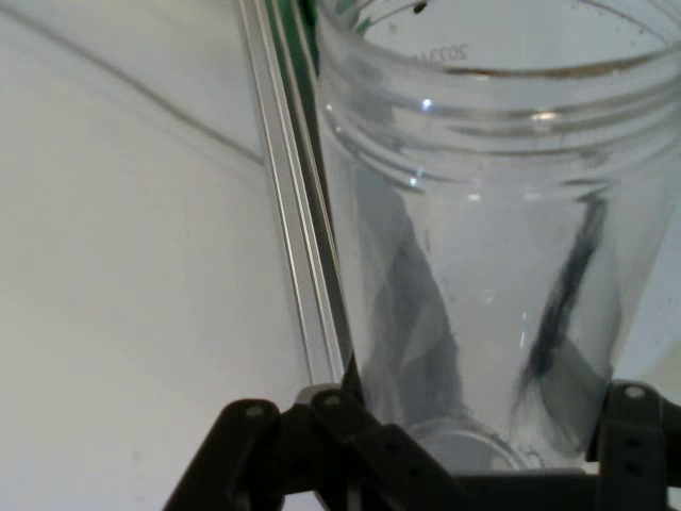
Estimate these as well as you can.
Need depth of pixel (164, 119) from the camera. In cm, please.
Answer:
Approximately 68.0 cm.
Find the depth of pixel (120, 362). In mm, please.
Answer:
Roughly 523 mm.
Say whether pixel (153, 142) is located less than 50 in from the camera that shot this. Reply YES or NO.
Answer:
YES
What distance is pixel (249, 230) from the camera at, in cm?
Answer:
Maybe 66.4 cm.
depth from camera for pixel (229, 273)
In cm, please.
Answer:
Around 62.3 cm.
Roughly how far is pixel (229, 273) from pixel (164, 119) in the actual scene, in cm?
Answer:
~18.6 cm
